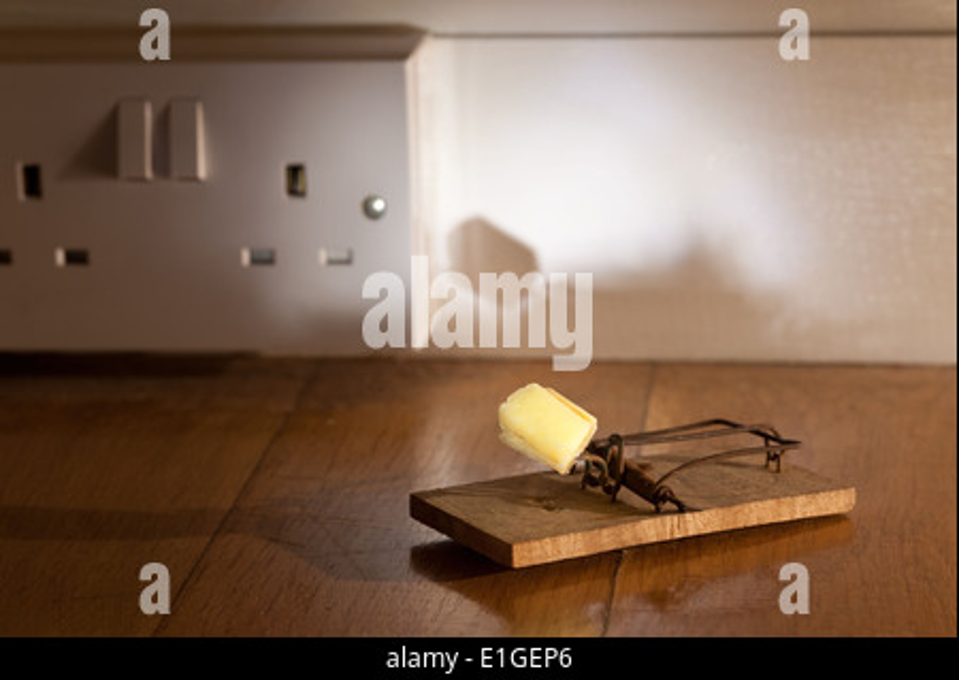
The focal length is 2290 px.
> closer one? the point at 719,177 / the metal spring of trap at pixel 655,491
The metal spring of trap at pixel 655,491
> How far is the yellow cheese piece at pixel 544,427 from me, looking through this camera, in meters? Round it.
About 0.49 m
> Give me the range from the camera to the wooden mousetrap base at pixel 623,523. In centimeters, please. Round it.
About 48 cm
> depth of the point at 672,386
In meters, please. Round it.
About 0.63 m
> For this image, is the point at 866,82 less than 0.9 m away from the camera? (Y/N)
Y
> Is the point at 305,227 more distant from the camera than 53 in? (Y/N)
N
